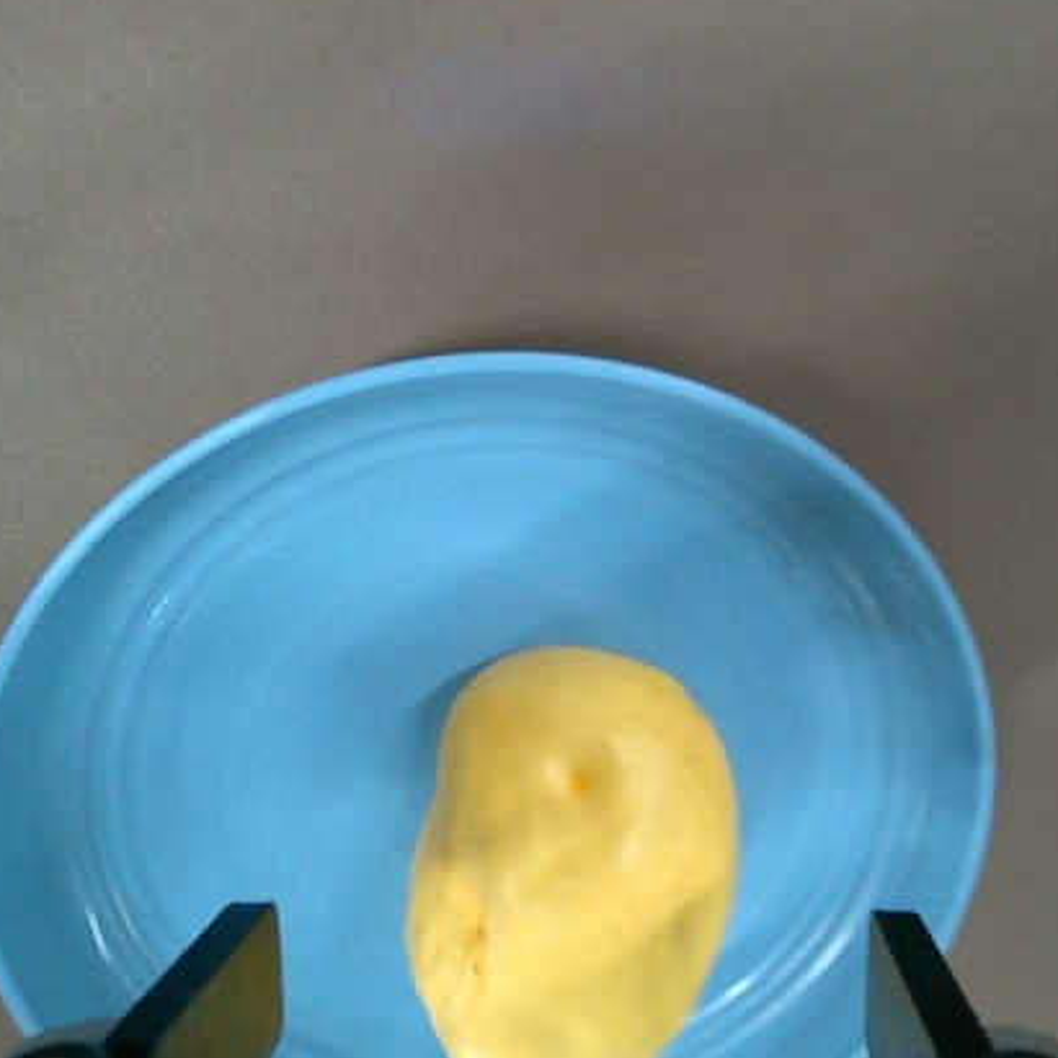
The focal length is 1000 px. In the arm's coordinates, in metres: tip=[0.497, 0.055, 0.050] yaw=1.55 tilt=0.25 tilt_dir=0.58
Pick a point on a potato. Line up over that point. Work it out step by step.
Potato: at (571, 876)
Spot straight below the gripper: (576, 882)
Error right in the image ≈ -0.001 m
Error up in the image ≈ 0.000 m
Image right, in the arm's axes = (cos(yaw), sin(yaw)) = (cos(1.55), sin(1.55)) = (0.021, 1.000)
Image up, in the arm's axes = (-sin(yaw), cos(yaw)) = (-1.000, 0.021)
Move = error right × image right + error up × image up = -0.001 × (0.021, 1.000) + 0.000 × (-1.000, 0.021) = (0.000, -0.001) m
Goal = tip + move = (0.497, 0.055) + (0.000, -0.001) = (0.497, 0.054) m
Distance to move = √(0.000² + (-0.001)²) = 0.001 m
Lined up before the move (within 0.02 m)? 0.001 < 0.02, so yes
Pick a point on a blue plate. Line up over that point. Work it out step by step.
Blue plate: at (207, 692)
Spot straight below the gripper: (576, 882)
Error right in the image ≈ -0.069 m
Error up in the image ≈ 0.024 m
Image right, in the arm's axes = (cos(yaw), sin(yaw)) = (cos(1.55), sin(1.55)) = (0.021, 1.000)
Image up, in the arm's axes = (-sin(yaw), cos(yaw)) = (-1.000, 0.021)
Move = error right × image right + error up × image up = -0.069 × (0.021, 1.000) + 0.024 × (-1.000, 0.021) = (-0.025, -0.068) m
Goal = tip + move = (0.497, 0.055) + (-0.025, -0.068) = (0.472, -0.013) m
Distance to move = √((-0.025)² + (-0.068)²) = 0.072 m
Lined up before the move (within 0.02 m)? 0.072 ≥ 0.02, so no
